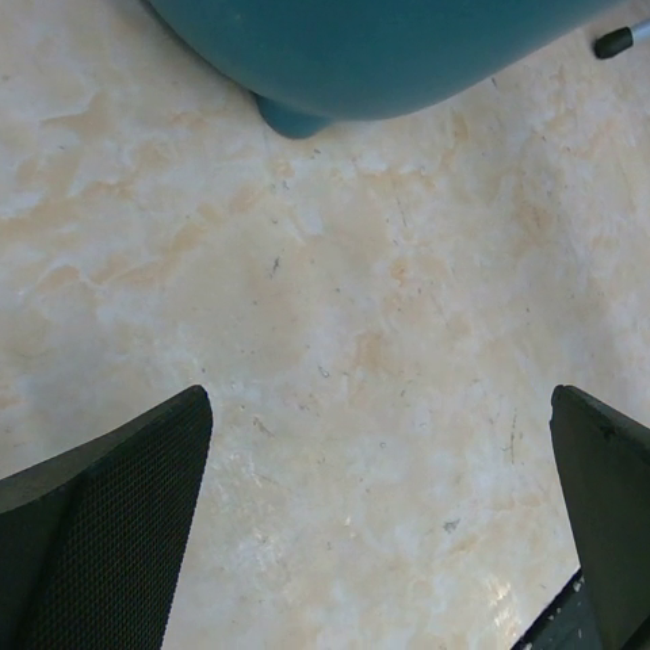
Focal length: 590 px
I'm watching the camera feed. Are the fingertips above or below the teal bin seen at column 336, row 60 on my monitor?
Below
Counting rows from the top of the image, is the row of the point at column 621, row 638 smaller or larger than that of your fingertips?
Larger
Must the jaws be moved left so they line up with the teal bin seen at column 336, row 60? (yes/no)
Yes
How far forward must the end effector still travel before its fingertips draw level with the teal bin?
0.125m
